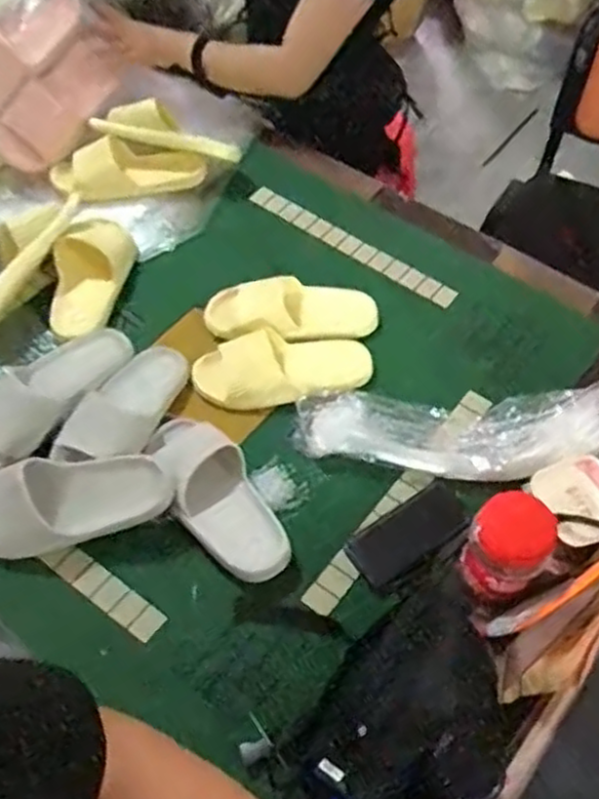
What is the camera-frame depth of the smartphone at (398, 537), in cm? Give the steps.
Opposite edges: (359, 573), (456, 495)
True span parallel to the image plane ≈ 15.7 cm
Span in pixels = √((456 − 359)² + (573 − 495)²) = 124 px
Focal length ≈ 730 px
Depth = focal length × true span / span in pixels = 730 × 15.7 / 124 = 92.4 cm
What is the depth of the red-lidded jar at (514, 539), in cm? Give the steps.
Opposite edges: (508, 490), (508, 599)
True span parallel to the image plane ≈ 12.6 cm
Span in pixels = 599 − 490 = 109 px
Depth = focal length × true span / span in pixels = 730 × 12.6 / 109 = 84.4 cm
